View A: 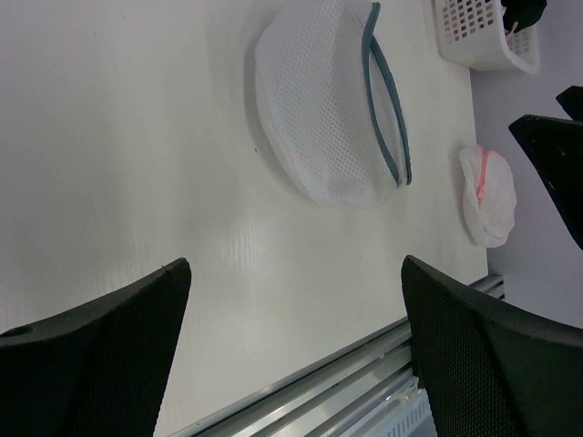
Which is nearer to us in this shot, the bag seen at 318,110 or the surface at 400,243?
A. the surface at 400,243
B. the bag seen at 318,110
B.
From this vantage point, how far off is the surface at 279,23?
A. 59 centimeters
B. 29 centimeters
B.
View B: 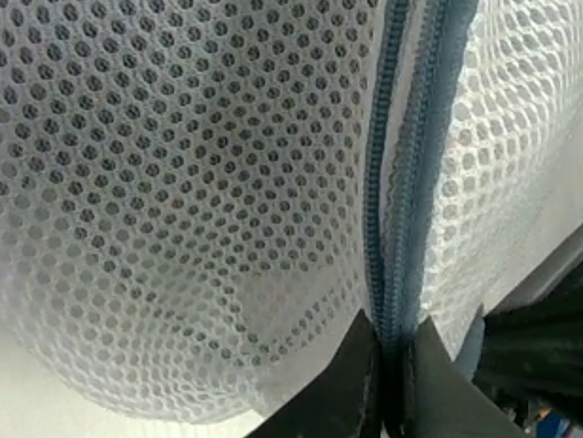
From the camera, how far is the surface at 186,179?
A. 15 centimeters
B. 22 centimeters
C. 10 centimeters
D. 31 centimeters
A.
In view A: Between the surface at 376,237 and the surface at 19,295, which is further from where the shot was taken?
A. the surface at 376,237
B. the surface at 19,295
A.
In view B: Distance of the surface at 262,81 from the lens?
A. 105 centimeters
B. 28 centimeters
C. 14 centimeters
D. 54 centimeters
C.
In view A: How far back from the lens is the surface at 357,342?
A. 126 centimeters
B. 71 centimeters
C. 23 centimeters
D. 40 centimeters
D.
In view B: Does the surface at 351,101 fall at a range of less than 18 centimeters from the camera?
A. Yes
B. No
A.
